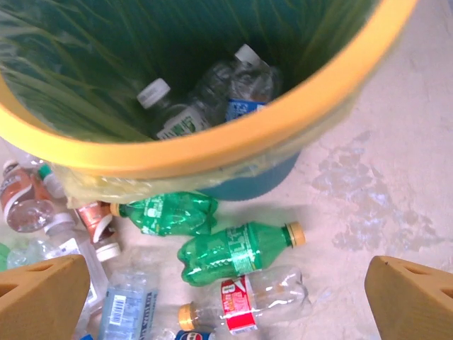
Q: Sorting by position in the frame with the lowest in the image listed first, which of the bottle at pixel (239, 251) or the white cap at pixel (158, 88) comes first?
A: the bottle
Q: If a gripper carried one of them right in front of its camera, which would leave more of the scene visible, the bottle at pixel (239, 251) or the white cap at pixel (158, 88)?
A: the white cap
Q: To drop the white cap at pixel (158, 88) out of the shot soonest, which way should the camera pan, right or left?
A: right
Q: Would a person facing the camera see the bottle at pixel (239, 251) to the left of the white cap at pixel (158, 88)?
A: yes
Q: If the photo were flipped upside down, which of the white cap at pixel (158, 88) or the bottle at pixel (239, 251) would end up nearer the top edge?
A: the bottle
